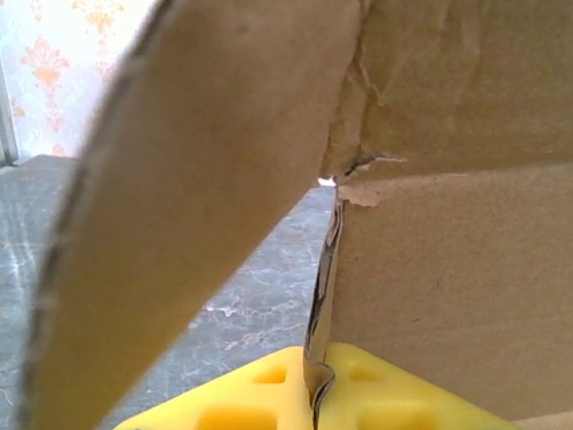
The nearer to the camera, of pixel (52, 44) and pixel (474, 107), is pixel (474, 107).
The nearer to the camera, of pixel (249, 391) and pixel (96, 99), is pixel (249, 391).
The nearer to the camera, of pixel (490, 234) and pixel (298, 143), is pixel (298, 143).
